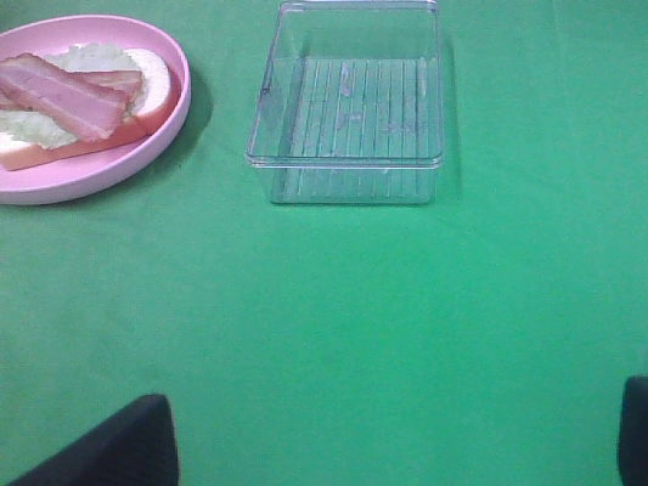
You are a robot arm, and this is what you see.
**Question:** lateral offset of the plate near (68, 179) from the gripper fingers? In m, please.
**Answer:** Close to 0.215 metres to the left.

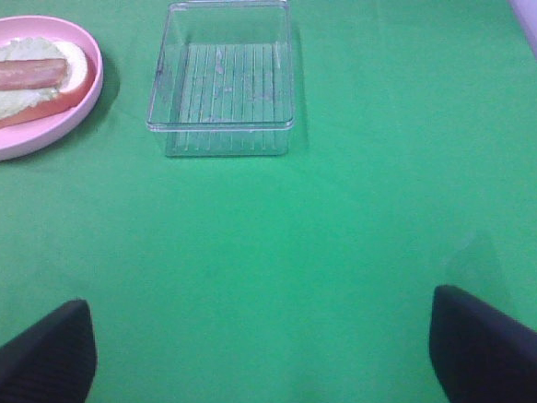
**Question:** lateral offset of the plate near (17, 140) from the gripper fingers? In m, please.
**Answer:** Close to 0.227 metres to the left.

